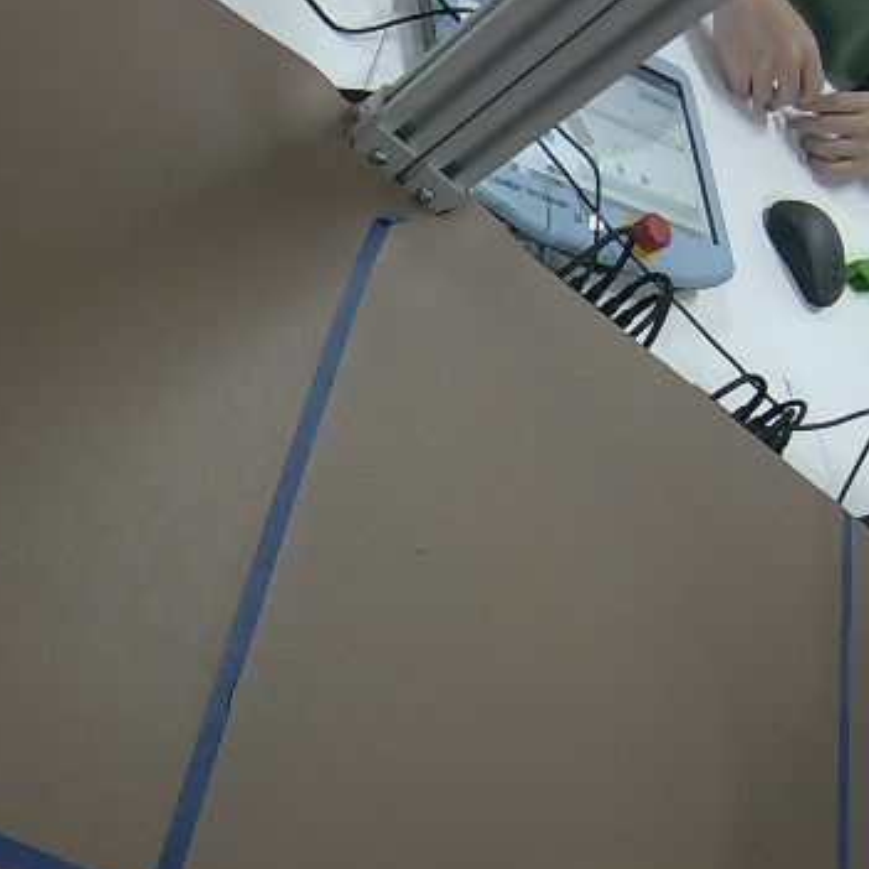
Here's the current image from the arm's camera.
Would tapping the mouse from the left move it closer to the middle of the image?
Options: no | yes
no
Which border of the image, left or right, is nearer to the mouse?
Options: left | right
right
